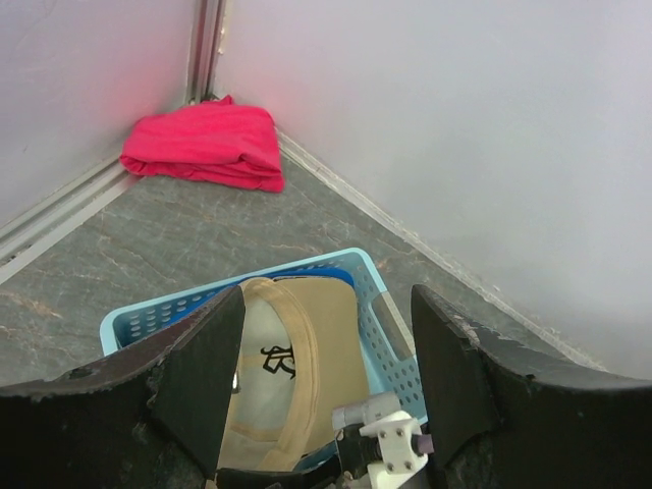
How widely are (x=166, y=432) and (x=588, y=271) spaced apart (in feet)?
1.958

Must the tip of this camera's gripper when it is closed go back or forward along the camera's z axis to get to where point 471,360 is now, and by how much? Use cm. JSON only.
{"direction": "back", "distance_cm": 6.5}

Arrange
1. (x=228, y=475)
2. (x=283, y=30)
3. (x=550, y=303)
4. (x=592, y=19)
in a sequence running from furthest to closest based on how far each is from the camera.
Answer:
(x=550, y=303) > (x=283, y=30) > (x=592, y=19) > (x=228, y=475)

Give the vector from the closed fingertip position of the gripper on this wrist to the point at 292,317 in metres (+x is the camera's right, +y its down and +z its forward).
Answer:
(-0.041, 0.061, 0.285)

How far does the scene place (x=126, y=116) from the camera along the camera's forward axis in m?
0.555

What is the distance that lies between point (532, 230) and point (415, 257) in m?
0.173

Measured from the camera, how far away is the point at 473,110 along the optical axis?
1.554 ft

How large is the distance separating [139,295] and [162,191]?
15.1cm

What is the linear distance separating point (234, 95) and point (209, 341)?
2.026 feet

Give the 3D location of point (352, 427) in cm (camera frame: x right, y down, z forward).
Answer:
(1.1, 9.4, 20.4)

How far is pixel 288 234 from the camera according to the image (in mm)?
565

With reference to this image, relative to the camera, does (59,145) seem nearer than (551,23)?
No

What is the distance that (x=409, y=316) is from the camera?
0.567 metres

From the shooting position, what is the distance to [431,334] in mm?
117

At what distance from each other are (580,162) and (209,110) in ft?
1.645

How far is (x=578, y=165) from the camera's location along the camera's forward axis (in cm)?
45.6

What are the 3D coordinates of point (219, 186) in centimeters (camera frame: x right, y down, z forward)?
(-16.0, -8.0, 56.2)

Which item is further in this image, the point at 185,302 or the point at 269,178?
the point at 269,178

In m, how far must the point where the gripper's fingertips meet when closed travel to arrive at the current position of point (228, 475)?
0.208

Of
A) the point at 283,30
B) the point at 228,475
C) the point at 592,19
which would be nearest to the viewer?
the point at 228,475

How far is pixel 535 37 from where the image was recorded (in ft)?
1.304

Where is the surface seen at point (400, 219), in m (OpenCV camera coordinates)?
(0.109, -0.039, 0.633)

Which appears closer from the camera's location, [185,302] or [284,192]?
[185,302]

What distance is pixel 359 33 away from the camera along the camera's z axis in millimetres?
484

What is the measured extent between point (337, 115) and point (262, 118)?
0.120m

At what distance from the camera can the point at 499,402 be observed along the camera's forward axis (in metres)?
0.071

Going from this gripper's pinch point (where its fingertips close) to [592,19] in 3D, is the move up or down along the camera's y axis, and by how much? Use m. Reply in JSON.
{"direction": "up", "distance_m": 0.229}
